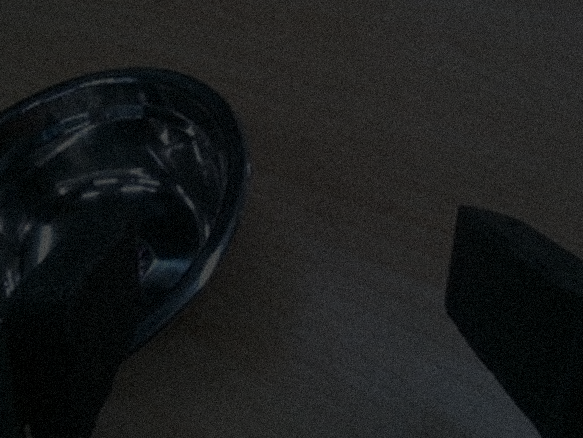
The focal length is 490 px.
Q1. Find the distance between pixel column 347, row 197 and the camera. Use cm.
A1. 19.5 centimeters.

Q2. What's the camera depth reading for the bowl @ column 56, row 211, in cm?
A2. 19.9 centimeters.

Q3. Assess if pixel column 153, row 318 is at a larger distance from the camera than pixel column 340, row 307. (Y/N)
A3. N.

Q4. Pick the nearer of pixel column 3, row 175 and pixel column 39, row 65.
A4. Pixel column 3, row 175.

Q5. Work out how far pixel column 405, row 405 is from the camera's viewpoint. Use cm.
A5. 14.7 centimeters.

